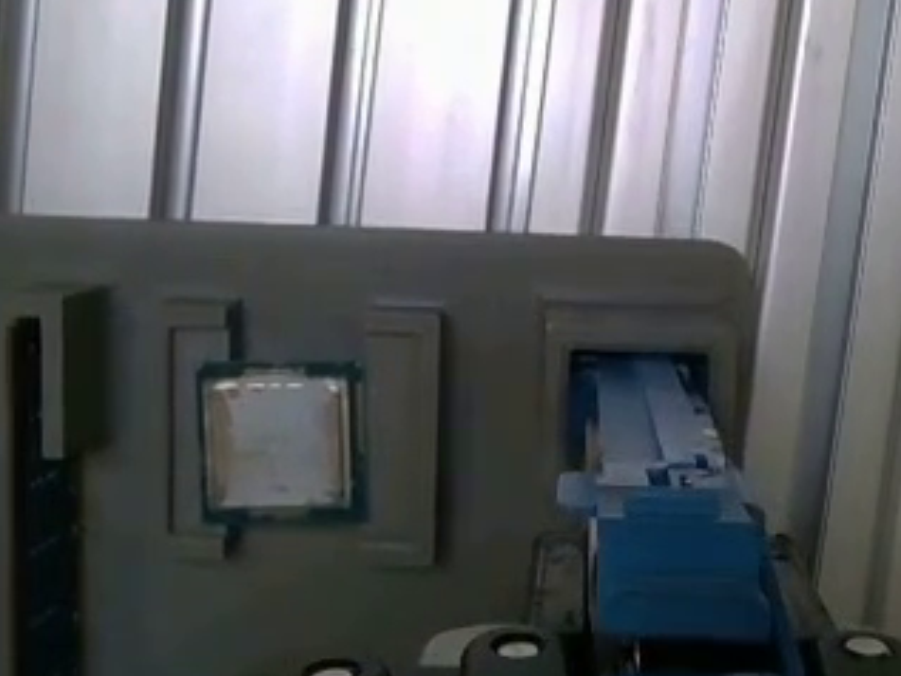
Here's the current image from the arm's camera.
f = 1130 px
is the small square silver chip over 0.6 inches wide -> Yes
Quick one: depth of the tray in inches? -> 10.1 inches
Tell which is farther away: the disk or the small square silver chip. -> The small square silver chip
